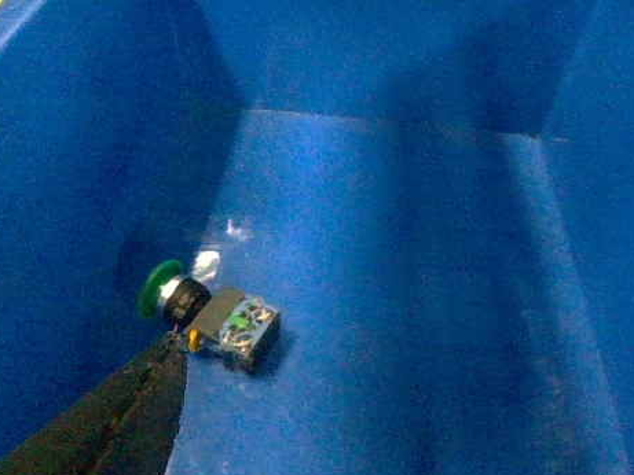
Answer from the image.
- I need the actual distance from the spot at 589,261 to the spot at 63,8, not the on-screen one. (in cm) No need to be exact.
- 34 cm.
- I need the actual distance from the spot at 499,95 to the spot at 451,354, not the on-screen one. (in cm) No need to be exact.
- 23 cm.
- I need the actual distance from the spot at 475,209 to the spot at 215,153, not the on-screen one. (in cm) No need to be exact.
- 21 cm.
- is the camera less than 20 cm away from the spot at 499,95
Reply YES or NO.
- NO.
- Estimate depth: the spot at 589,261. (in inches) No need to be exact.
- 14 in.
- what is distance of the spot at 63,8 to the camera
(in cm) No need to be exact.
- 28 cm.
